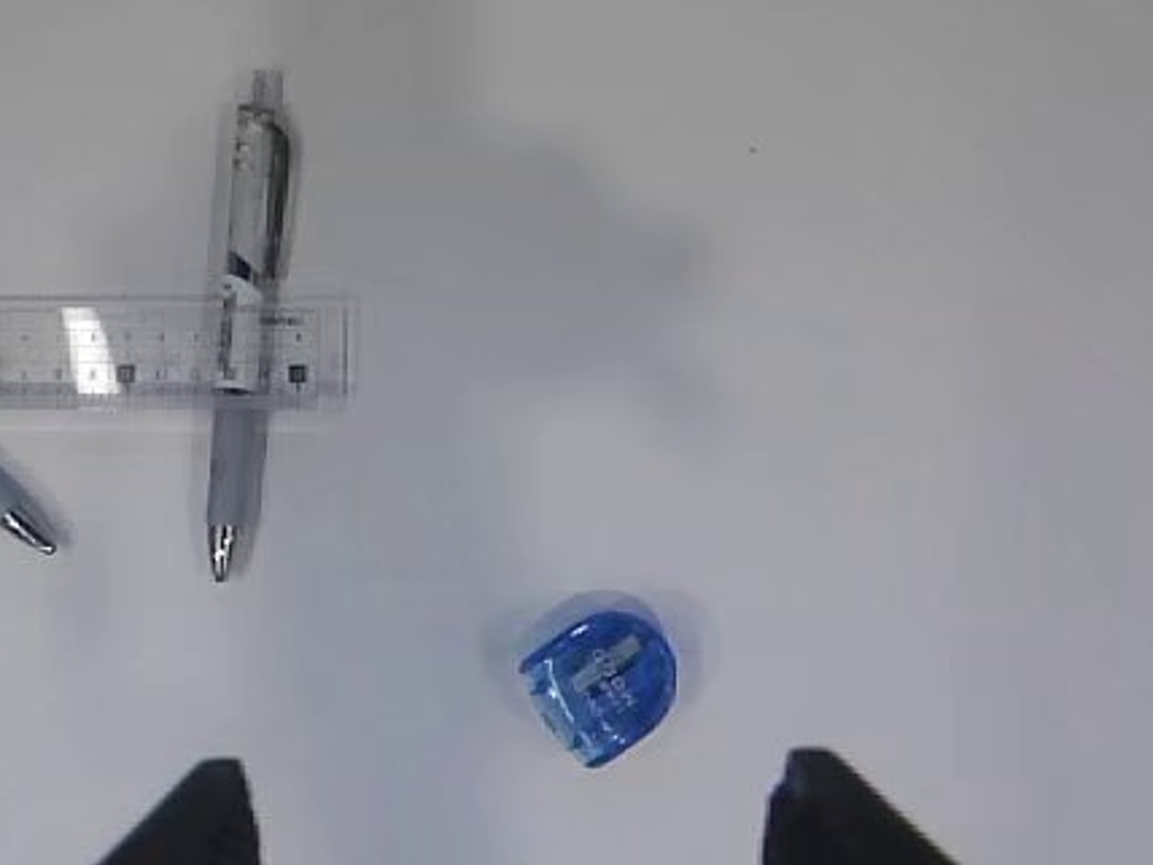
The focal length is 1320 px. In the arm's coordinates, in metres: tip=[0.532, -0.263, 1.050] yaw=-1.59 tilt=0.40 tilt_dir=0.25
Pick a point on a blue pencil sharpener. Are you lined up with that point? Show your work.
Blue pencil sharpener: pixel (602, 685)
Where the gripper would land: (583, 561)
Gap right in the image ≈ 0.005 m
Gap up in the image ≈ -0.033 m
Image right, in the arm's axes = (cos(yaw), sin(yaw)) = (cos(-1.59), sin(-1.59)) = (-0.019, -1.000)
Image up, in the arm's axes = (-sin(yaw), cos(yaw)) = (1.000, -0.019)
Move = gap right × image right + gap up × image up = 0.005 × (-0.019, -1.000) + (-0.033) × (1.000, -0.019) = (-0.033, -0.004) m
Target = tip + move = (0.532, -0.263) + (-0.033, -0.004) = (0.499, -0.267) m
Length of the move = √((-0.033)² + (-0.004)²) = 0.033 m
Lined up (within 0.02 m)? 0.033 ≥ 0.02, so no
